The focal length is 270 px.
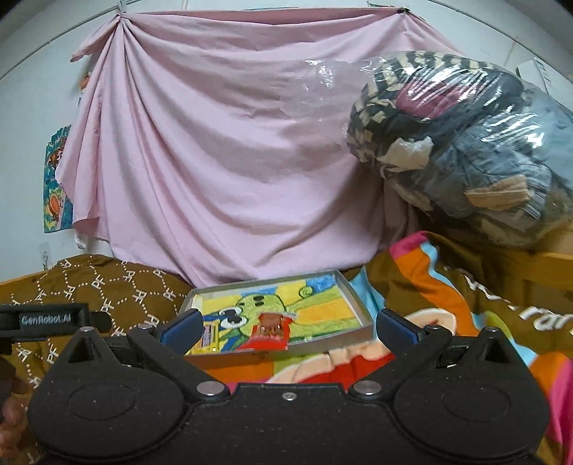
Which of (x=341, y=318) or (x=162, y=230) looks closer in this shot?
(x=341, y=318)

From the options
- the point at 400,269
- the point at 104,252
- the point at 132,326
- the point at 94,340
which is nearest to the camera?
the point at 94,340

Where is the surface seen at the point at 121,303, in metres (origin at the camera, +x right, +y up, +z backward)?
(-0.333, -0.112, -0.444)

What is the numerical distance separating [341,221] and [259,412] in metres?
0.66

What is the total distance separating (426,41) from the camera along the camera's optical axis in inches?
24.88

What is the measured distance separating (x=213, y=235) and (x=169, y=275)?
5.66 inches

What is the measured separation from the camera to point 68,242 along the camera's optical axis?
666mm

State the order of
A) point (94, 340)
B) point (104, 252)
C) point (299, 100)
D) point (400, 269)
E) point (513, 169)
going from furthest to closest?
1. point (104, 252)
2. point (299, 100)
3. point (400, 269)
4. point (513, 169)
5. point (94, 340)

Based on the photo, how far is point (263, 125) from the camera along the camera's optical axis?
66.8 centimetres

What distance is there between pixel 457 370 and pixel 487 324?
0.35 meters

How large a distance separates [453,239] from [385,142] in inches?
9.21

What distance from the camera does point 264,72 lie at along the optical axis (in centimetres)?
61.2

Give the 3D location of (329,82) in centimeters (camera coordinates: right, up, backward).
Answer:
(8.8, 36.8, -51.4)

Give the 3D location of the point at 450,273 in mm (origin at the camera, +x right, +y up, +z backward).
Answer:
(311, -51, -452)

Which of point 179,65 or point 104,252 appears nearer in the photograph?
point 179,65

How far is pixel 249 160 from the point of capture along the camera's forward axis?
651 millimetres

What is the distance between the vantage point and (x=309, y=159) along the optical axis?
2.198ft

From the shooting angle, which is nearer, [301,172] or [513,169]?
[513,169]

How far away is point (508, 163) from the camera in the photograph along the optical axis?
1.005 ft

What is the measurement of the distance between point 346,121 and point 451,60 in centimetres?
31.3

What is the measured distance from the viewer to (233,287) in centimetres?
61.8

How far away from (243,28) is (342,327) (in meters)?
0.85

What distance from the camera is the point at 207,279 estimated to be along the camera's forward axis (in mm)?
629
